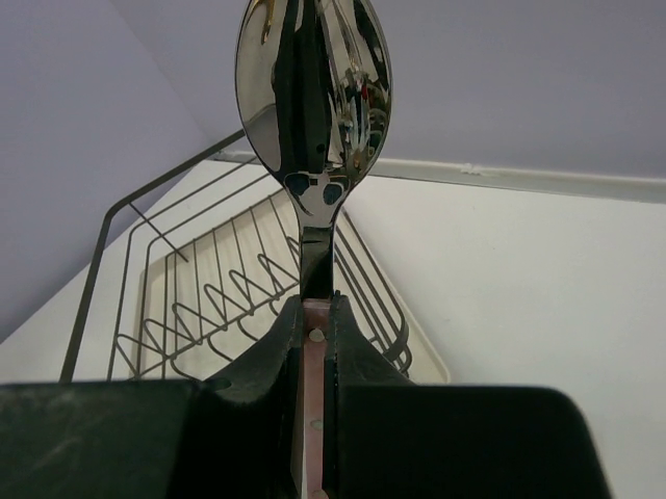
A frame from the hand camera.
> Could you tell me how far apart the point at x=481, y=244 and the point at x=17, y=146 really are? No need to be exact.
Close to 76 centimeters.
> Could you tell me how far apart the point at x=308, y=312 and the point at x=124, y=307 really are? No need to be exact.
Close to 58 centimeters.
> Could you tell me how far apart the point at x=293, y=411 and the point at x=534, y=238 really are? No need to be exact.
Close to 39 centimeters.
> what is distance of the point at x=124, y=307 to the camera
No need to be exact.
The depth is 61 centimeters.
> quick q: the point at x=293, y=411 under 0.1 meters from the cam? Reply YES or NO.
YES
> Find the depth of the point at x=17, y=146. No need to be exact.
Approximately 69 centimeters.
